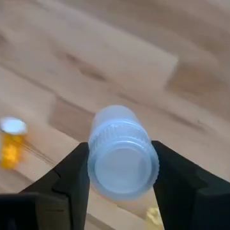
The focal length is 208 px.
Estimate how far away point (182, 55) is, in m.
0.20
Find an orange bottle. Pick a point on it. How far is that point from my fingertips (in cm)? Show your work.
Where the fingertips would meet: at (120, 150), depth ~ 10.9 cm
Orange bottle: at (11, 142), depth ~ 26.8 cm
Forward = object depth - fingertip depth = 26.8 - 10.9 = 15.9 cm
Right of the fingertips ~ -12.6 cm
Down from the fingertips ~ 1.6 cm
Straight-line distance = sqrt(forward**2 + right**2 + down**2) = sqrt(15.9**2 + (-12.6)**2 + 1.6**2) = 20.4 cm
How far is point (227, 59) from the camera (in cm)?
18.6
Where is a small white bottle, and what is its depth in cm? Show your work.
Position in the image: (122, 160)
Edge pixels: (89, 152), (156, 152)
Size in the image = 156 - 89 = 67 px
Actual size ~ 2.8 cm
Depth = focal length * actual size / size in the image = 208 * 2.8 / 67 = 8.7 cm
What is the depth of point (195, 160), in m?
0.22
